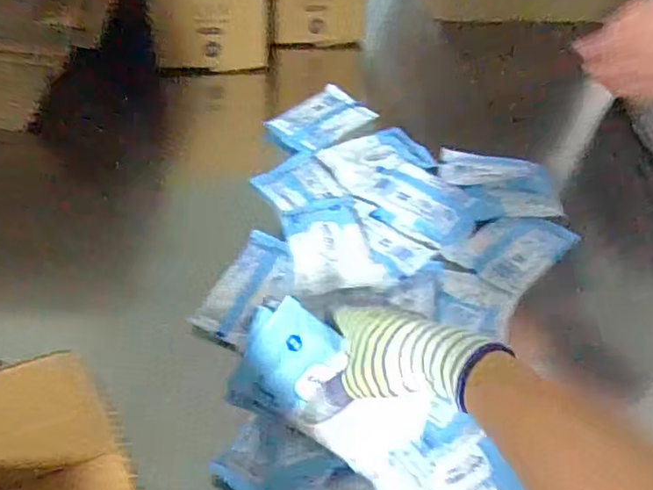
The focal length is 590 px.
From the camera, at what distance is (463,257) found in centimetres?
66.0

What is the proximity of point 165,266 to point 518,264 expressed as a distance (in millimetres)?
559

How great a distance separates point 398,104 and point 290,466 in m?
0.93

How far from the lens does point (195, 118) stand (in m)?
0.91

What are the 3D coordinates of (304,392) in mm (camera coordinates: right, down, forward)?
(-16, 110, 444)

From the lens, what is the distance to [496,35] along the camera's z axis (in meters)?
1.16

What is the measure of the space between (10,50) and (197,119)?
0.875ft

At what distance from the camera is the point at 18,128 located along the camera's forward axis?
77.0 cm

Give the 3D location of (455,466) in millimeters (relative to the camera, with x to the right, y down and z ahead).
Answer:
(106, 182, 484)

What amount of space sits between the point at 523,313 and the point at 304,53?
0.57 metres

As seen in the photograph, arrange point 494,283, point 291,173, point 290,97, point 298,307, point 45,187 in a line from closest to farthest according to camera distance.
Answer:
1. point 298,307
2. point 494,283
3. point 291,173
4. point 45,187
5. point 290,97

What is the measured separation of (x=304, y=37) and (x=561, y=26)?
50.8cm

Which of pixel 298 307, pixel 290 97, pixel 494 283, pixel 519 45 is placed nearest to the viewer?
pixel 298 307

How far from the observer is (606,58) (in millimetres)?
592

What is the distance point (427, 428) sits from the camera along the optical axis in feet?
1.63

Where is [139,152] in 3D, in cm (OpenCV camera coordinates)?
(-27.9, -13.8, 88.7)

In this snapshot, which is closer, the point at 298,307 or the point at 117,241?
the point at 298,307

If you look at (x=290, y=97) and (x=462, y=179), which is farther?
(x=290, y=97)

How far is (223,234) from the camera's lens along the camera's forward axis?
0.98 metres

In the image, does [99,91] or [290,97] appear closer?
[99,91]

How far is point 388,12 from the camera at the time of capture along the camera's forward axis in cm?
118.1

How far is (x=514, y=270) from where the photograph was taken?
0.65m

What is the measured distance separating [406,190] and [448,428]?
305mm
